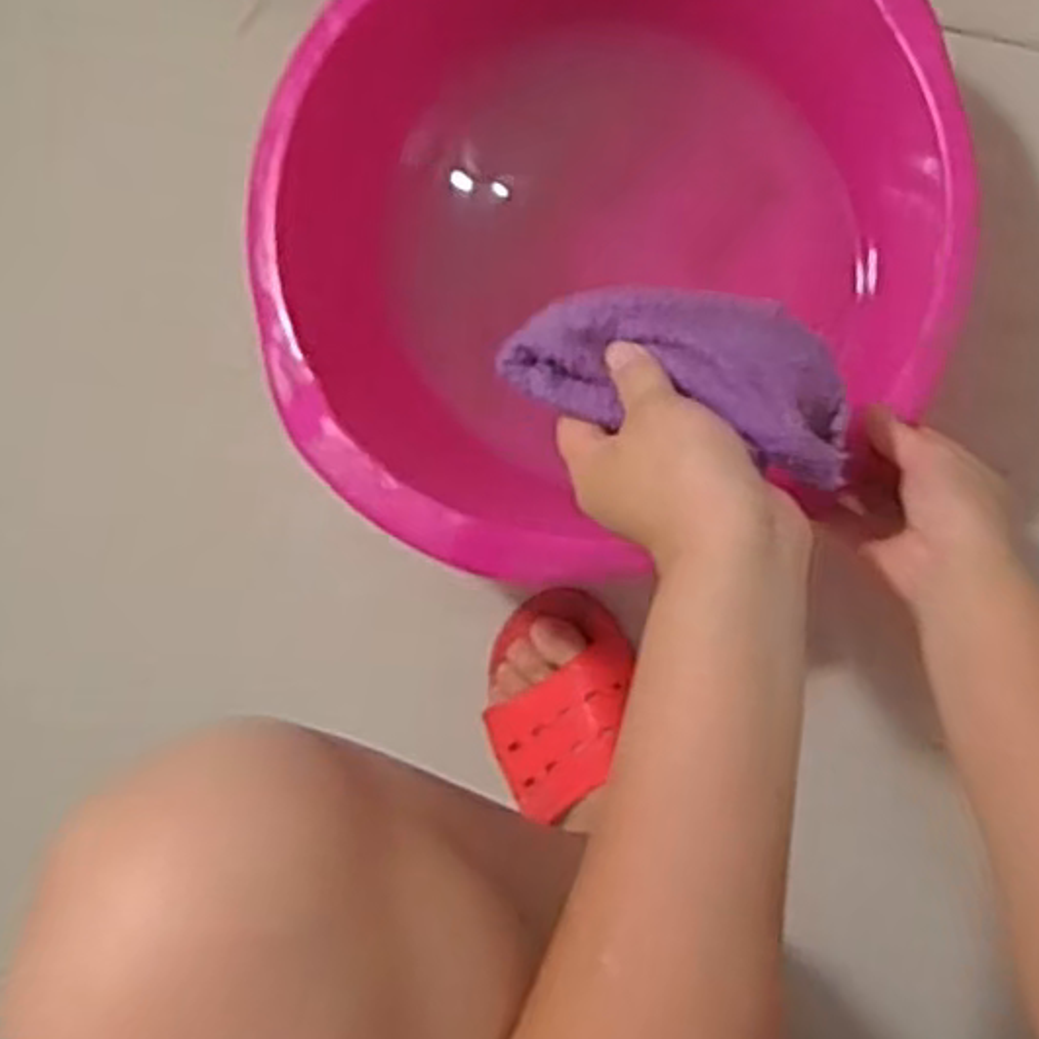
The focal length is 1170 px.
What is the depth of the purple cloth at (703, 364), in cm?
50.6
